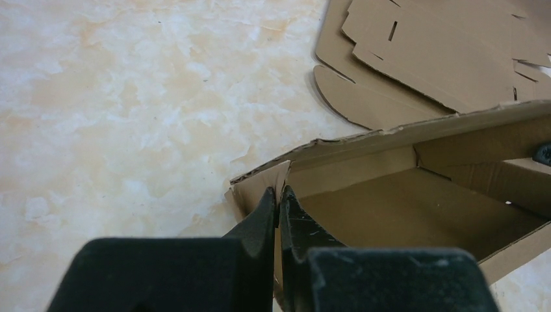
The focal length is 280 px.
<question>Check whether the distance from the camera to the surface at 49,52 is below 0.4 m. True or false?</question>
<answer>true</answer>
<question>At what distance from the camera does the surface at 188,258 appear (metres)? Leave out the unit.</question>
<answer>0.033</answer>
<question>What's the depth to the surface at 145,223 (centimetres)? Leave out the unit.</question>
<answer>21.3</answer>
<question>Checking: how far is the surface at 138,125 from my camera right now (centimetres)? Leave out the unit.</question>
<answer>24.6</answer>
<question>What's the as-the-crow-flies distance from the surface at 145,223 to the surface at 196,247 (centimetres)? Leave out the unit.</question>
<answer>20.5</answer>
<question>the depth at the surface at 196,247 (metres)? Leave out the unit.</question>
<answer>0.034</answer>
